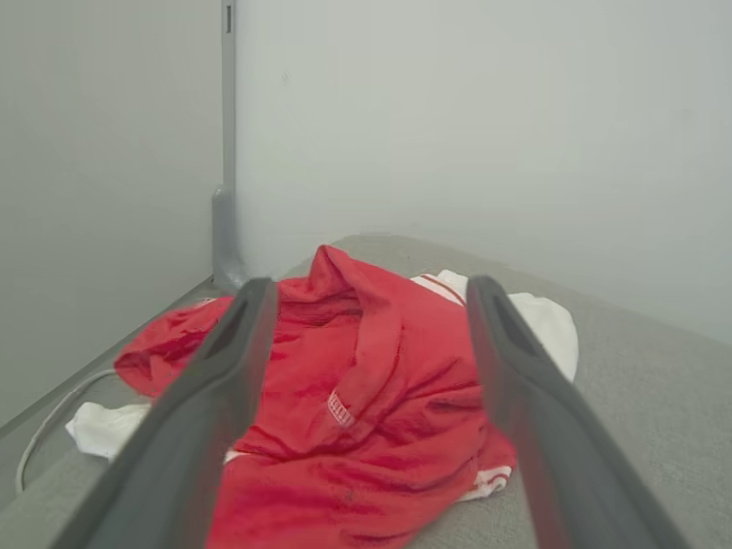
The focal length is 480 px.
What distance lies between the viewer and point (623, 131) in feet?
1.724

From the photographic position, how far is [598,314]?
435 millimetres

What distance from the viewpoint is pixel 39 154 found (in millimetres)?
520

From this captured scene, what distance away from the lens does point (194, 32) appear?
2.104 feet

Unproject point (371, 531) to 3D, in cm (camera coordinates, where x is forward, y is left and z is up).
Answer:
(22.1, -0.2, -11.7)

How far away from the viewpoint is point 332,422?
9.68 inches

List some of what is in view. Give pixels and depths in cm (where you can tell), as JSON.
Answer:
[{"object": "slim grey metal post", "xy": [230, 117], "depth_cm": 77.5}, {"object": "thin white cable", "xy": [54, 412]}]

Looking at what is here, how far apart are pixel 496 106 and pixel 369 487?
1.608 ft

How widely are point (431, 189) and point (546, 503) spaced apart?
632 mm

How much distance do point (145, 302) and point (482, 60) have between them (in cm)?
60.5

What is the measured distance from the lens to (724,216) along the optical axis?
0.513 metres

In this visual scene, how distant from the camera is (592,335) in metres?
0.404

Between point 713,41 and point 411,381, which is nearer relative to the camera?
point 411,381

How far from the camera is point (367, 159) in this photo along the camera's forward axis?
2.303 feet

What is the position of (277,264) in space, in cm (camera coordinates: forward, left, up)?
(88.7, 16.2, 1.9)

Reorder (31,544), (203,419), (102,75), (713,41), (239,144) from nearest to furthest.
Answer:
(203,419) → (31,544) → (713,41) → (102,75) → (239,144)

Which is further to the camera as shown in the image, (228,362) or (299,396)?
(299,396)

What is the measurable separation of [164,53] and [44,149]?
0.195 metres
